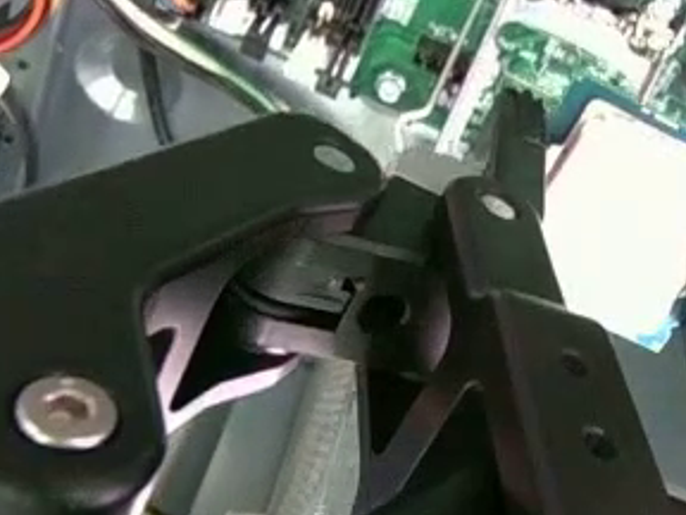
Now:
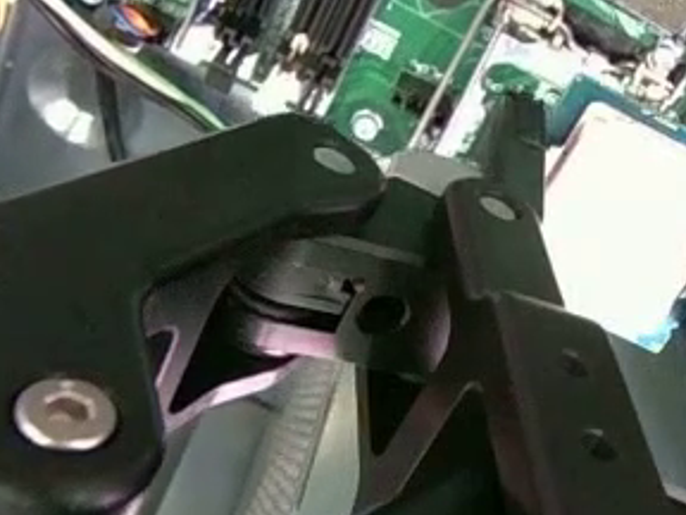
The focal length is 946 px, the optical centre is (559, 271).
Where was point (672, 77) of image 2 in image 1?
[672, 26]
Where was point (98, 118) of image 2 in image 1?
[142, 93]
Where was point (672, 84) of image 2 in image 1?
[672, 33]
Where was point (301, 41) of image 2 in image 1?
[327, 9]
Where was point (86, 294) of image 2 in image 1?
on the gripper
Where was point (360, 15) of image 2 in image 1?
out of view
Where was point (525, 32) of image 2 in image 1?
out of view
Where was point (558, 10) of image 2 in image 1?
out of view
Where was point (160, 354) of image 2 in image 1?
on the gripper
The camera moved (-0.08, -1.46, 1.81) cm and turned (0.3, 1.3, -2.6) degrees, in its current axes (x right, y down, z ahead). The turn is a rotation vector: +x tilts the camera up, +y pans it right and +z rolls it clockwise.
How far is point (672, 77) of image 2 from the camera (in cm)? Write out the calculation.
Match in image 1: (672, 26)
Lens distortion: small
Corrected for the turn = (672, 26) rotated by (-0.3, -1.3, 2.6) degrees = (661, 37)
Parallax in y = 37 - 77 = -40 px
Pixels from centre = 37 - 271 = -234 px
Depth = (focal length * move down - pixels from centre * move ahead) / parallax = (946 * (-1.46) - (-234) * 1.81) / (-40) = (-1381.16 - (-423.54)) / (-40) = -957.62 / (-40) = 23.9 cm
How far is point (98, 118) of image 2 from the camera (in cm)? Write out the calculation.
Match in image 1: (142, 93)
Lens distortion: small
Corrected for the turn = (142, 93) rotated by (-0.3, -1.3, 2.6) degrees = (125, 77)
Parallax in y = 77 - 118 = -41 px
Pixels from centre = 77 - 271 = -194 px
Depth = (focal length * move down - pixels from centre * move ahead) / parallax = (946 * (-1.46) - (-194) * 1.81) / (-41) = (-1381.16 - (-351.14)) / (-41) = -1030.02 / (-41) = 25.1 cm
